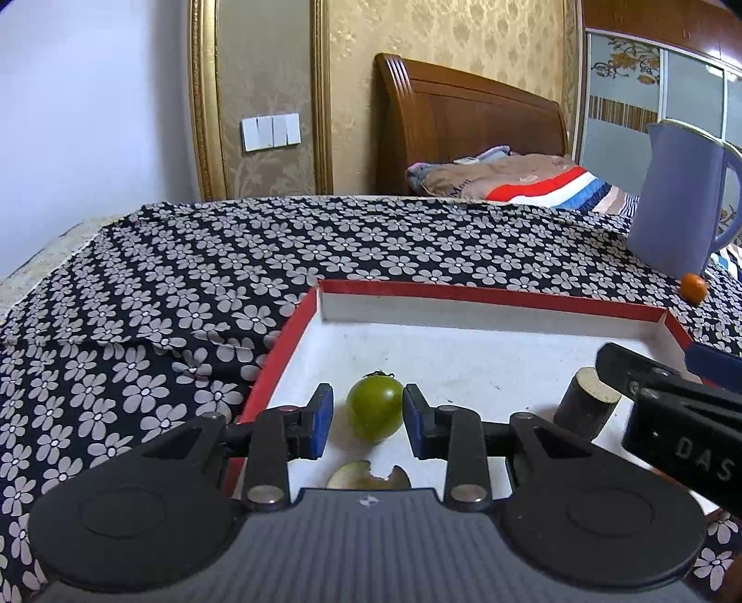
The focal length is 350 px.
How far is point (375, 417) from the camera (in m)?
0.156
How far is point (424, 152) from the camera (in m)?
1.143
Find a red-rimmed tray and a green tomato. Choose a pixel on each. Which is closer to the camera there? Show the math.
Red-rimmed tray: at (487, 297), depth ≈ 25.0 cm
Green tomato: at (375, 407), depth ≈ 15.6 cm
Depths: 15.6 < 25.0
Closer: green tomato
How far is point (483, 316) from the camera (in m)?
0.257
